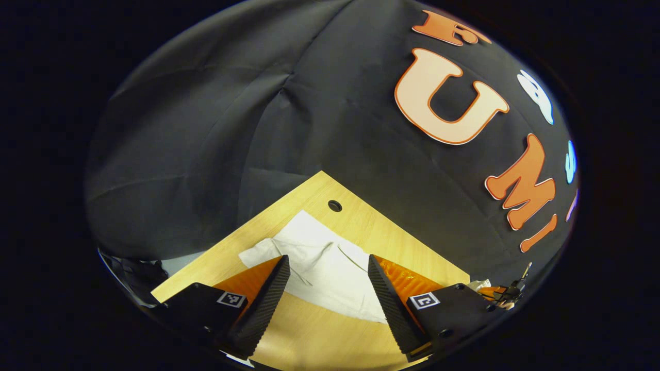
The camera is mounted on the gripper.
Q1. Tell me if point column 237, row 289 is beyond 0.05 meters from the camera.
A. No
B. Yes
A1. B

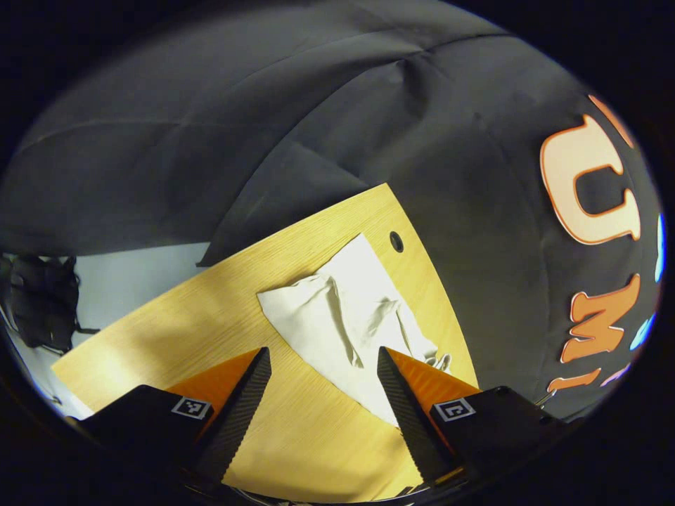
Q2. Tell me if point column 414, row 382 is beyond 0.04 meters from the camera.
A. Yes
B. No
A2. A

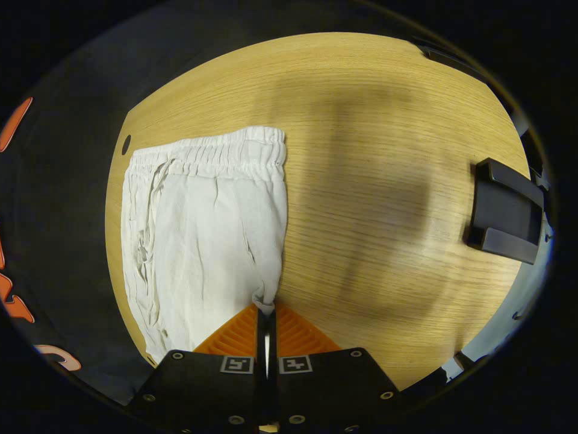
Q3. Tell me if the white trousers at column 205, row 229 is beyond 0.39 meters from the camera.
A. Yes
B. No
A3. B

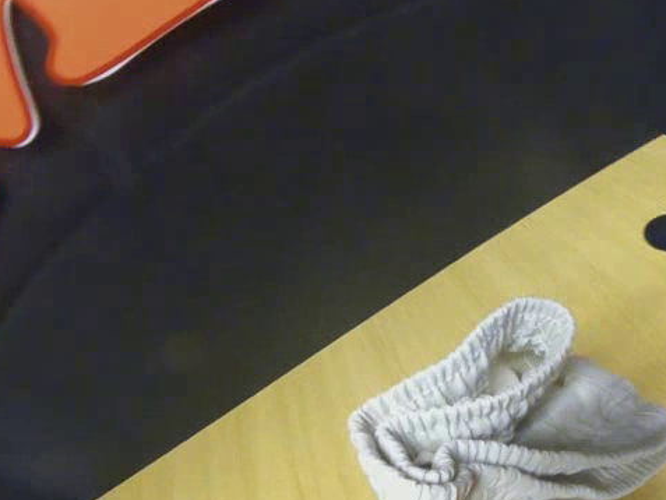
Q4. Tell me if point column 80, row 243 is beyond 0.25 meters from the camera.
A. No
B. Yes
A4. B

